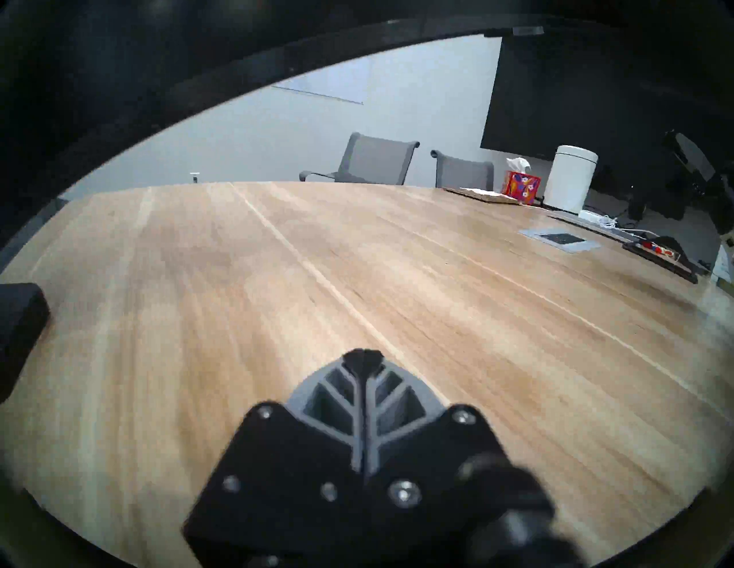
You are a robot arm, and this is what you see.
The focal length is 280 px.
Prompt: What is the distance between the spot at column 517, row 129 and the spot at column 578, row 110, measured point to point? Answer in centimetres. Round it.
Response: 31

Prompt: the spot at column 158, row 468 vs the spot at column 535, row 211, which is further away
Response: spot at column 535, row 211

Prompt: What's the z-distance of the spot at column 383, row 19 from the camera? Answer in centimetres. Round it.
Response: 12

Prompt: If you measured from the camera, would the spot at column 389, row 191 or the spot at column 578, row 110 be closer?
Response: spot at column 389, row 191

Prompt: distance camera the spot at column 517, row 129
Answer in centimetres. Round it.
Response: 128

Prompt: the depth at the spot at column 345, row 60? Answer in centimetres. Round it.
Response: 13

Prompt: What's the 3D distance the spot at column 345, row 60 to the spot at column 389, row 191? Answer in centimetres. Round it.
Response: 68

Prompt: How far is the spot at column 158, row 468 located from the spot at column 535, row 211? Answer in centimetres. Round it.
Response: 115

